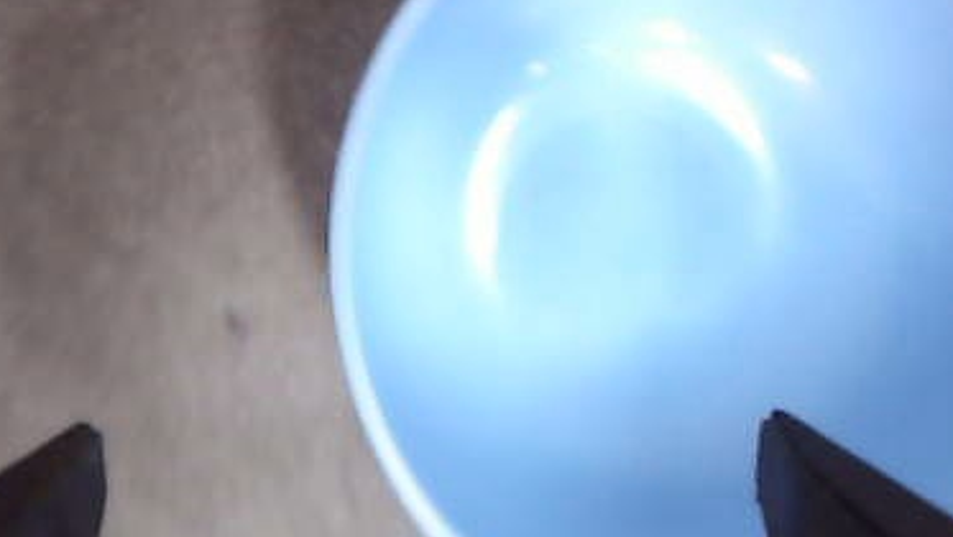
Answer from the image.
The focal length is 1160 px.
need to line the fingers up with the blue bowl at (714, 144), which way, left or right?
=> right
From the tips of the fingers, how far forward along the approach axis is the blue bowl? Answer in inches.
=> approximately 4.7 in
